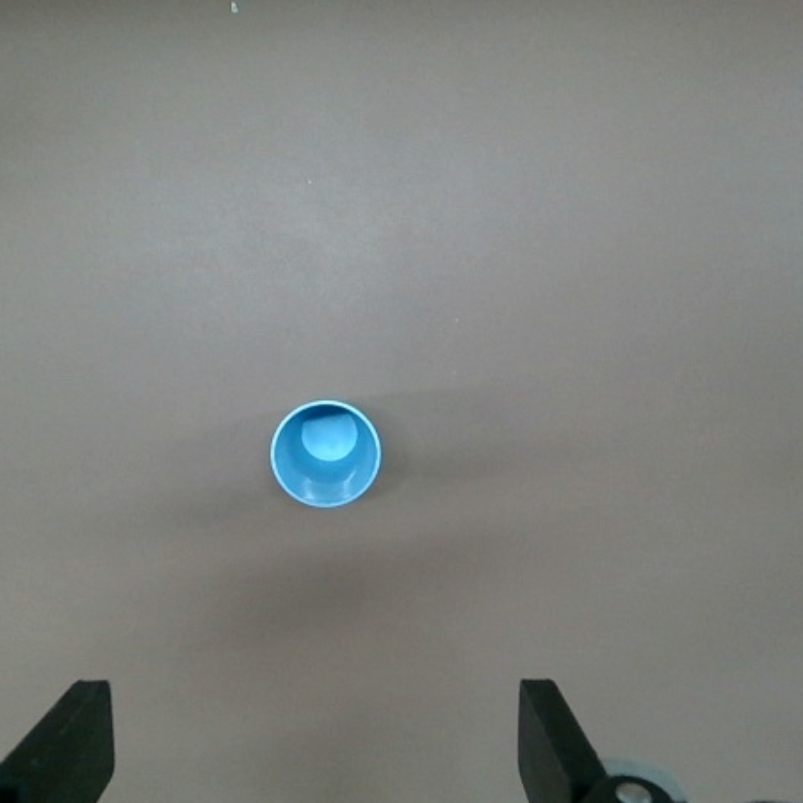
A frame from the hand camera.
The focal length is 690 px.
Question: Along the gripper frame's vertical axis, how far is the blue cup from where the gripper points? No need to be exact.
Answer: up by 10 millimetres

Question: How much farther forward along the gripper's pointing direction is the blue cup than the fingertips?
1: 871 millimetres
2: 421 millimetres
3: 293 millimetres
4: 606 millimetres
Answer: 2

